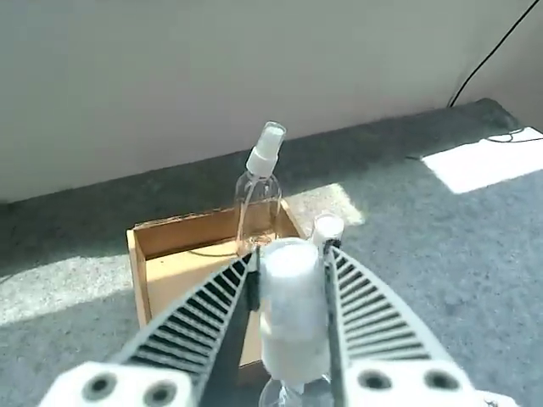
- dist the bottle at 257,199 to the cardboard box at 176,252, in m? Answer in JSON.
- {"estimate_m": 0.108}
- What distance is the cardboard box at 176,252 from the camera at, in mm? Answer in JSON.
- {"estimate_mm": 381}
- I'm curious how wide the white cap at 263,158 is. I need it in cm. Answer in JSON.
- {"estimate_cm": 1.8}
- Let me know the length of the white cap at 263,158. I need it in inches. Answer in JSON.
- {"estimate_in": 1.7}
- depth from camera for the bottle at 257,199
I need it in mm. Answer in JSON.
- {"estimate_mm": 334}
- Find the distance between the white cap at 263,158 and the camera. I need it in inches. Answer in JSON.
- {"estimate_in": 11.9}
